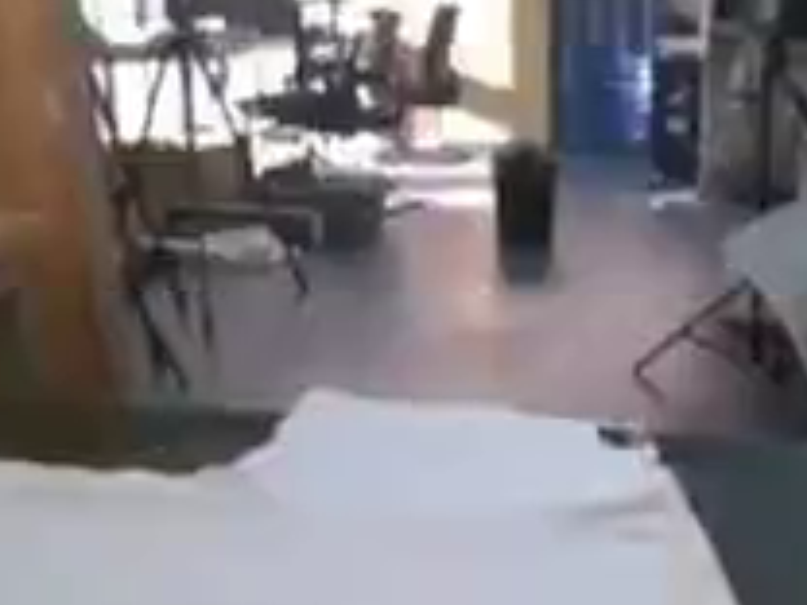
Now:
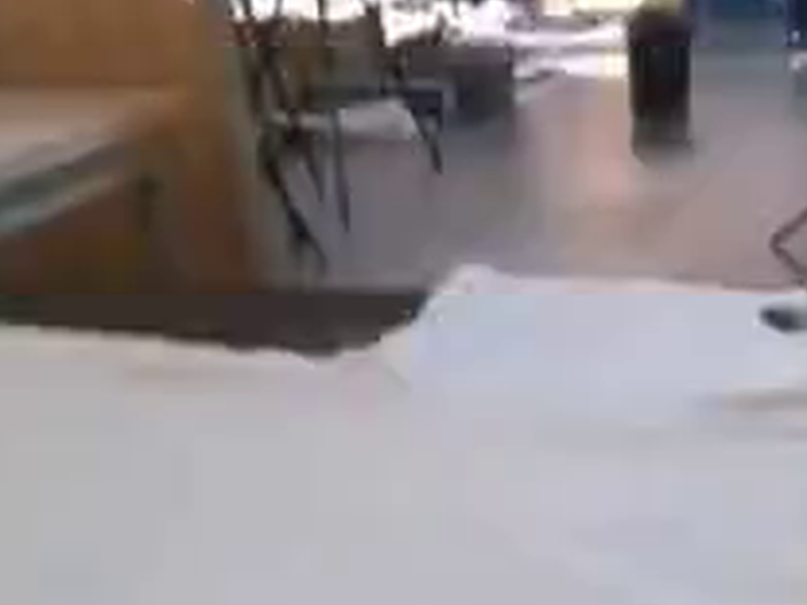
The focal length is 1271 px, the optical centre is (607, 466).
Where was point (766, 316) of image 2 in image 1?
[602, 434]
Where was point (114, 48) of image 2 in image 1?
out of view
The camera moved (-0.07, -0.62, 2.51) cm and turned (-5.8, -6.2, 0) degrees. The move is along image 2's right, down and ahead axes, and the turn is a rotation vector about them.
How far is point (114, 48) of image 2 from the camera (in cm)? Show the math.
In image 1: out of view, so can't triangulate
Estimated depth ≈ 142.4 cm
